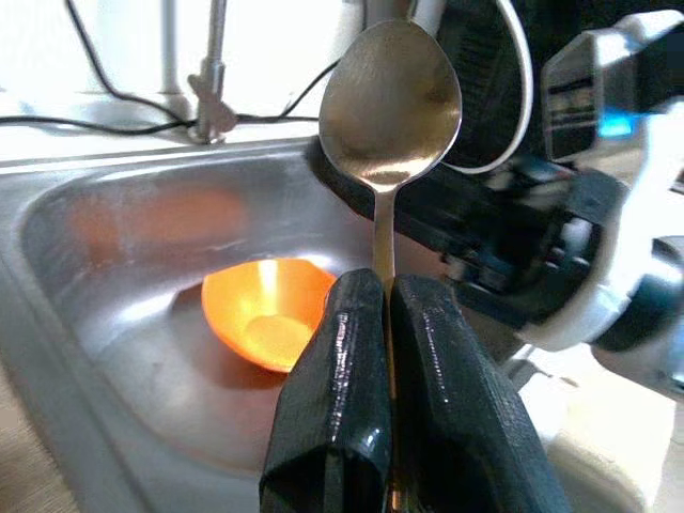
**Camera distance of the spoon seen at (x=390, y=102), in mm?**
about 135 mm

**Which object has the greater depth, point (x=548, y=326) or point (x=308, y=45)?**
point (x=308, y=45)

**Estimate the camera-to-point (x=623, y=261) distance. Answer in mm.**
about 138 mm

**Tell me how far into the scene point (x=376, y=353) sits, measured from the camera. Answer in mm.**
about 70 mm

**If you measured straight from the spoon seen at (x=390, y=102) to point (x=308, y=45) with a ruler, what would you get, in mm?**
about 566 mm

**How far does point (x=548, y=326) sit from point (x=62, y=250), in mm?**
about 382 mm

